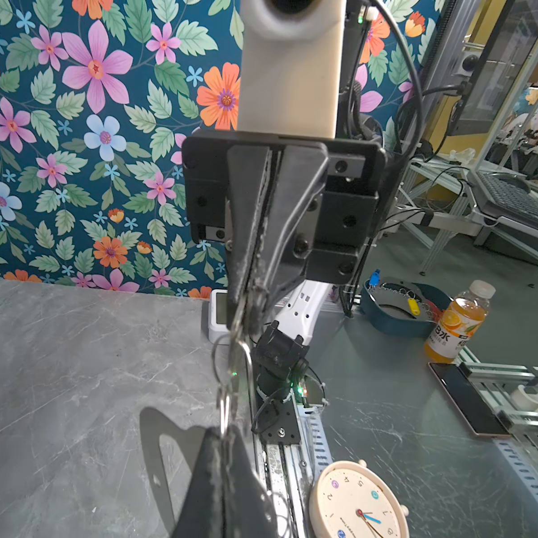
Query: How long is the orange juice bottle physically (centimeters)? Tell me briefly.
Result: Roughly 20.0 cm at its longest.
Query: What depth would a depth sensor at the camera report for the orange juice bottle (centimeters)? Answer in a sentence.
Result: It's roughly 64.6 cm from the lens.
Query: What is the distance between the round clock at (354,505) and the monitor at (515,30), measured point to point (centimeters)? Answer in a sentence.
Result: It's about 72.3 cm.
